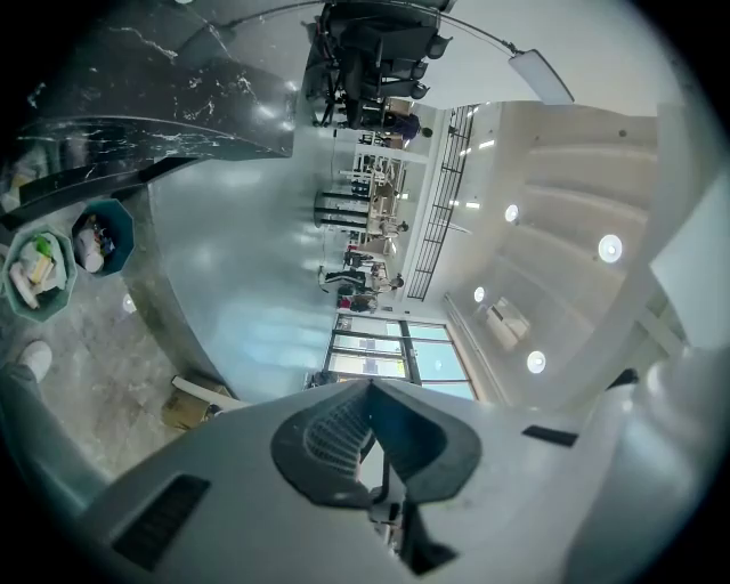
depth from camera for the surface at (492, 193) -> Close to 510 centimetres.
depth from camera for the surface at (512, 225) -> Close to 504 centimetres.
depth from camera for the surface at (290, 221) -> Close to 156 centimetres.
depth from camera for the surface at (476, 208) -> Close to 570 centimetres.
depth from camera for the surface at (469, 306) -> Close to 699 centimetres.
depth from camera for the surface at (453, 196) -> Close to 574 centimetres.
